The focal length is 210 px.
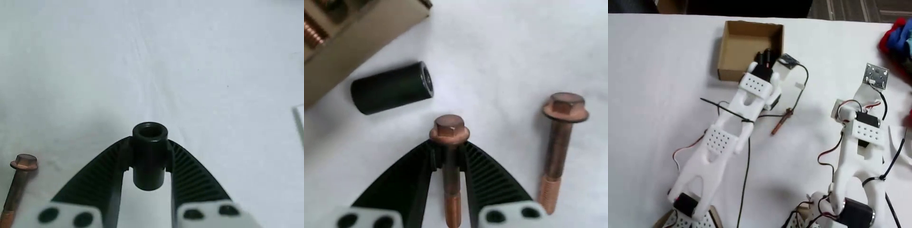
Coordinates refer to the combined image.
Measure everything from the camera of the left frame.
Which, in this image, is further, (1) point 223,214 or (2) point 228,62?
(2) point 228,62

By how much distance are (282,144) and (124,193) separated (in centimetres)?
14.1

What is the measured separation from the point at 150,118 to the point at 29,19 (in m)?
0.152

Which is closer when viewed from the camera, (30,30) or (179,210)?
(179,210)

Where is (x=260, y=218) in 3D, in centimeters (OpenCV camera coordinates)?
(8.5, 8.5, 17.6)

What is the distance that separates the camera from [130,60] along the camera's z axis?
19.6 cm

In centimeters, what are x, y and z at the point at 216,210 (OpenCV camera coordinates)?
(2.1, 3.4, 7.7)

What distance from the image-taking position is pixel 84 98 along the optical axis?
7.60 inches

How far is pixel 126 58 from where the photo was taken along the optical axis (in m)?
0.197

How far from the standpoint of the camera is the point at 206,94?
189mm

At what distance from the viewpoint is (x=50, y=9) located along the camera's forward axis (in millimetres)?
207

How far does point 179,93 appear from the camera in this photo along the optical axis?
190 millimetres

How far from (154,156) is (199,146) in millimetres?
72

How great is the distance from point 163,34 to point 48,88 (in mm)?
117

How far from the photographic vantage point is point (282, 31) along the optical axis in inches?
7.62

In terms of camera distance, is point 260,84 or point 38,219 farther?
point 260,84

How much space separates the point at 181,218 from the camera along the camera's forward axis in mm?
73

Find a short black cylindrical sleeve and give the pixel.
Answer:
(150, 166)
